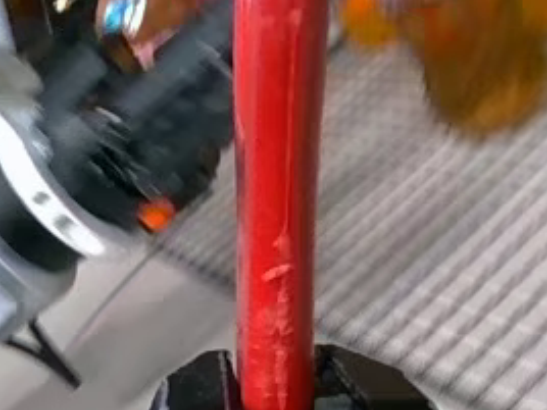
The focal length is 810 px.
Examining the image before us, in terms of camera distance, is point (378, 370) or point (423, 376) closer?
point (378, 370)

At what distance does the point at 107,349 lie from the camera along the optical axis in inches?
15.16

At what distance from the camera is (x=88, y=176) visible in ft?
0.85

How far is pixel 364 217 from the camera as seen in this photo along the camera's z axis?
1.190ft

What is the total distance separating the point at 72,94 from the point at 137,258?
0.20 meters

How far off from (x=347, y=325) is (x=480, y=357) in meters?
0.06

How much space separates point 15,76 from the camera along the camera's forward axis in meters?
0.26

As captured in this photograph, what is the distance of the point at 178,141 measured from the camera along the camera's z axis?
0.26 metres

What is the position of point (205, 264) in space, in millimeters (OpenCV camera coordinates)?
(-34, 30, 400)

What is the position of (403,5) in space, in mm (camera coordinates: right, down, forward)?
(50, -77, 334)

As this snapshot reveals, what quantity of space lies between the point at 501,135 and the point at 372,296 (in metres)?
0.10

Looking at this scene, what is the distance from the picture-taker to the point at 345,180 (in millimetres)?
393

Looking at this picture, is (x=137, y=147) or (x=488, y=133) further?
(x=488, y=133)

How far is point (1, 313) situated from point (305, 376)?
0.23 m

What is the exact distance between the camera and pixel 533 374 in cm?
24.9

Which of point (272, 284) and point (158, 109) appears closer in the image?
point (272, 284)

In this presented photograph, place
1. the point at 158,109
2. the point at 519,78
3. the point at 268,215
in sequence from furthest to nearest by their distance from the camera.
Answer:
the point at 519,78, the point at 158,109, the point at 268,215

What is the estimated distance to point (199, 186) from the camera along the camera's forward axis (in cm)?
27.9

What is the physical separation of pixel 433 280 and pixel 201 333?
0.11m

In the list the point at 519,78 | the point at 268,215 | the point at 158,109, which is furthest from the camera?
the point at 519,78

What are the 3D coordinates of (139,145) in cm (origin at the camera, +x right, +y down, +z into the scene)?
(-4.2, -1.9, 25.9)

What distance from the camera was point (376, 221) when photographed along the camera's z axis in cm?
35.4

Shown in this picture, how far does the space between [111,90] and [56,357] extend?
185mm
